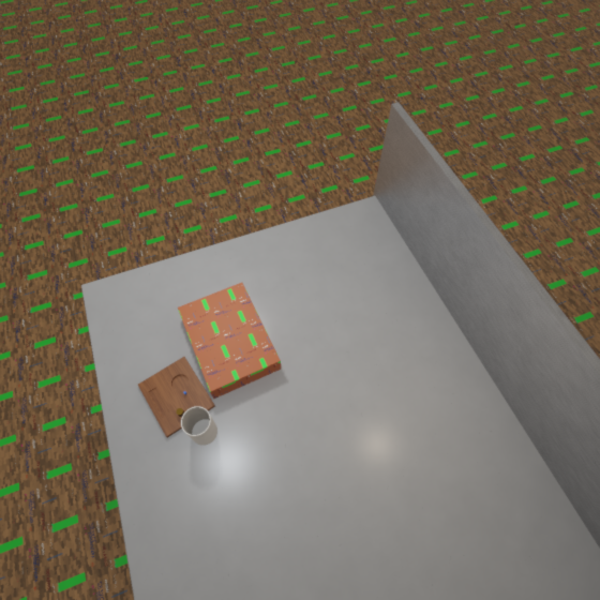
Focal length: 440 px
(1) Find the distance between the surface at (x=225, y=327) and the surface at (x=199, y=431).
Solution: 0.254 m
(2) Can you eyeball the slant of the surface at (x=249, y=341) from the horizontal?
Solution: 0°
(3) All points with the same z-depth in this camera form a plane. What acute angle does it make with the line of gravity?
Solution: 60°
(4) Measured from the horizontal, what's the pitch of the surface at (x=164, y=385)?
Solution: 0°
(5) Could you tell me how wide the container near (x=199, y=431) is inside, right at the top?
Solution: 0.059 m
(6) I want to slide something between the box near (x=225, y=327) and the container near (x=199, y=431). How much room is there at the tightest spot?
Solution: 0.048 m
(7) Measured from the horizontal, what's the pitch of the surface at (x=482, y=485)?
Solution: 0°
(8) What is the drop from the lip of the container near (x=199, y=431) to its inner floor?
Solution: 0.096 m
